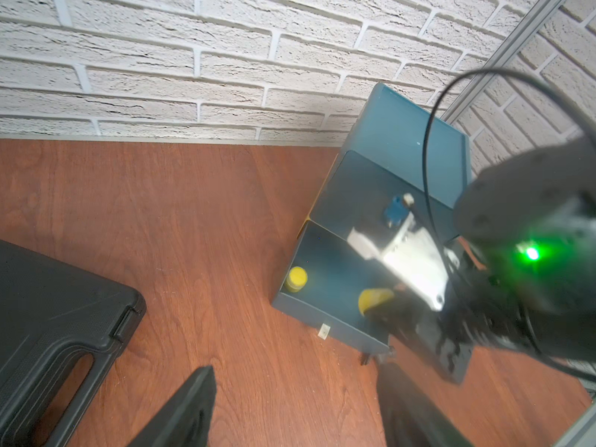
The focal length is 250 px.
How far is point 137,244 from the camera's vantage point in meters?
0.40

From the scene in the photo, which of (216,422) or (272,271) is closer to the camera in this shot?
(216,422)

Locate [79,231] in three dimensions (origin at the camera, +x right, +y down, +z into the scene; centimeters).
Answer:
(-33.1, 1.2, 38.0)

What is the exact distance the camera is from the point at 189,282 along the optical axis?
390 millimetres

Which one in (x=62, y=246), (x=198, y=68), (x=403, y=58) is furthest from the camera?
(x=403, y=58)

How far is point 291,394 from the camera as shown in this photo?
356 mm

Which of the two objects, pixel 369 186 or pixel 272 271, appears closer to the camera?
pixel 369 186

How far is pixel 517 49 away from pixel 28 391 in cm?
102.6

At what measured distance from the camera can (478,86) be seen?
68.4 cm

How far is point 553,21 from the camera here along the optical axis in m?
0.56

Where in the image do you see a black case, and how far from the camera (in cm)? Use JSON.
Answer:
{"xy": [23, 328], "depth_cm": 25.8}

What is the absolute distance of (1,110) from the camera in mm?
415

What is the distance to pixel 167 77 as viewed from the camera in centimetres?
45.3

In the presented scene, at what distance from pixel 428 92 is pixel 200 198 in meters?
0.64

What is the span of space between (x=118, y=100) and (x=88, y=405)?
0.45m

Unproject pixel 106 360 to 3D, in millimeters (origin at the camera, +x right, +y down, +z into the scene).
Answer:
(-218, 146, 281)

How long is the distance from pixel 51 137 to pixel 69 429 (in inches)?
18.39

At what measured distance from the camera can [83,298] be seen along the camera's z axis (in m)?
0.28
